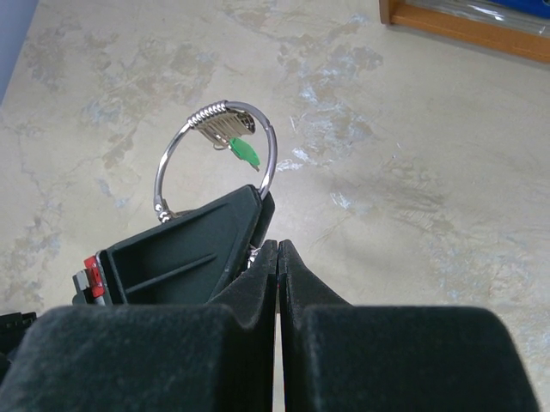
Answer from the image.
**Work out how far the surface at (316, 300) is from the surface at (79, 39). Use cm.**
63.5 cm

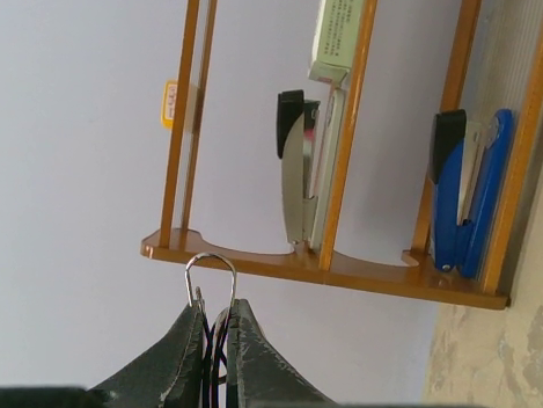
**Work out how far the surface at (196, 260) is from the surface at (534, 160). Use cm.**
28.6 cm

